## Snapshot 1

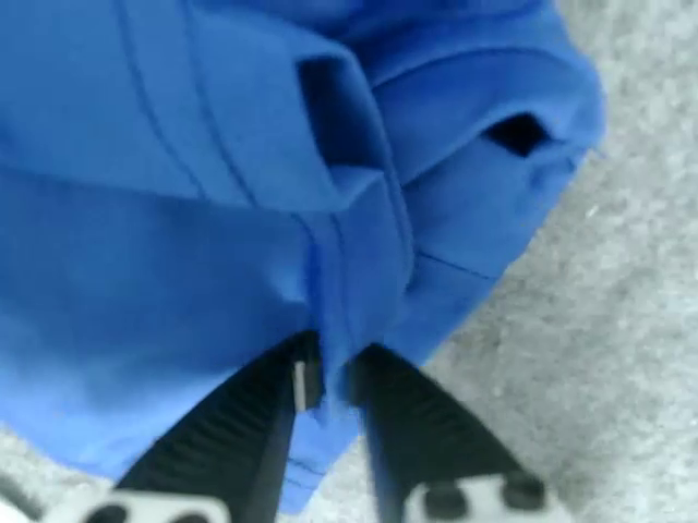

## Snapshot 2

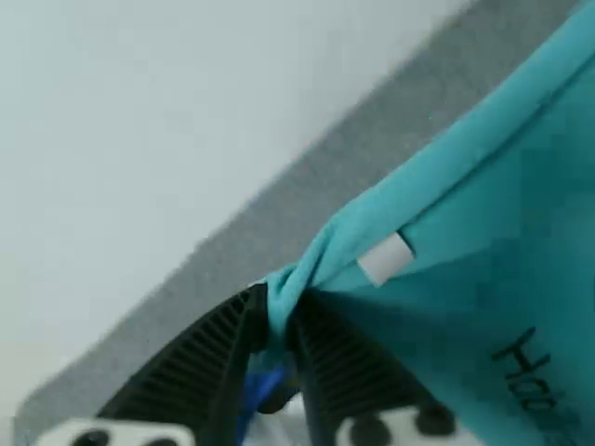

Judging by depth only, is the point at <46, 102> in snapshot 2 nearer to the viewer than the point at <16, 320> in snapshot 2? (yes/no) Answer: yes
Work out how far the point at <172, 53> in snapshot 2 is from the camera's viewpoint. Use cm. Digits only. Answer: 45.5
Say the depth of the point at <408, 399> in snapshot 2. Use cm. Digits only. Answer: 8.5
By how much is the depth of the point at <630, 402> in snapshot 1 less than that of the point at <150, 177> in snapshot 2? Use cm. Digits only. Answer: 34.5
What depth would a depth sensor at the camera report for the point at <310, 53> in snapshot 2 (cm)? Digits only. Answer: 50.5
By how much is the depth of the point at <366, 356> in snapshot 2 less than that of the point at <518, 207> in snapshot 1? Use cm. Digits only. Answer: 2.3
